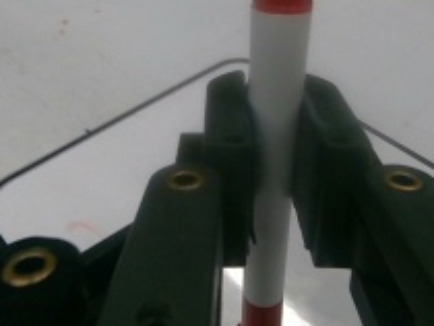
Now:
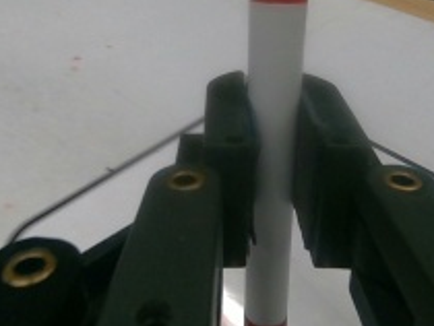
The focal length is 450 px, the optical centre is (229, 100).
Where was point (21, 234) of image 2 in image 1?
[1, 188]
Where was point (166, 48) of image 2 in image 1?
[153, 13]
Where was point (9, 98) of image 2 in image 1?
out of view
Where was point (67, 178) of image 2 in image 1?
[47, 138]
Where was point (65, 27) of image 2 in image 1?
out of view
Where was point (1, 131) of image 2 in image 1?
out of view
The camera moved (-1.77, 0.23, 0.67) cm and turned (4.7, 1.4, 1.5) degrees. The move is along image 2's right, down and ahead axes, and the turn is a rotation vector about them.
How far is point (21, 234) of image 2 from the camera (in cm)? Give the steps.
In image 1: (1, 188)
Lens distortion: small
Corrected for the turn = (1, 188) rotated by (-4.7, -1.4, -1.5) degrees = (-15, 235)
Parallax in x = -15 − 21 = -36 px
Pixels from centre = -15 − 229 = -244 px
Depth = (focal length × move right − pixels from centre × move ahead) / parallax = (450 × (-1.77) − (-244) × 0.67) / (-36) = (-796.5 − (-163.48)) / (-36) = -633.02 / (-36) = 17.6 cm
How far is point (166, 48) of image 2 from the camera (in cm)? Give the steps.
In image 1: (153, 13)
Lens distortion: small
Corrected for the turn = (153, 13) rotated by (-4.7, -1.4, -1.5) degrees = (141, 53)
Parallax in x = 141 − 166 = -25 px
Pixels from centre = 141 − 229 = -88 px
Depth = (focal length × move right − pixels from centre × move ahead) / parallax = (450 × (-1.77) − (-88) × 0.67) / (-25) = (-796.5 − (-58.96)) / (-25) = -737.54 / (-25) = 29.5 cm
